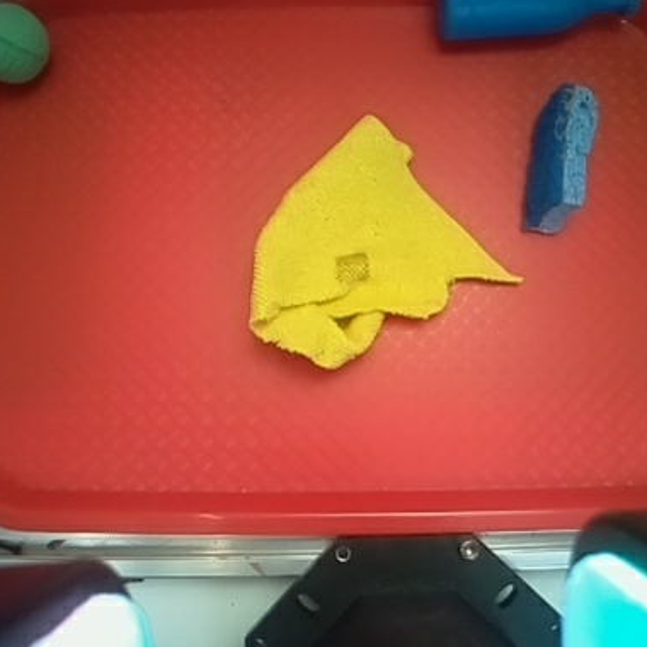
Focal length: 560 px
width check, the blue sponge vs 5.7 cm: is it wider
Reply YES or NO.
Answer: NO
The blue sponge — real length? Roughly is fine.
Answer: Around 7 cm
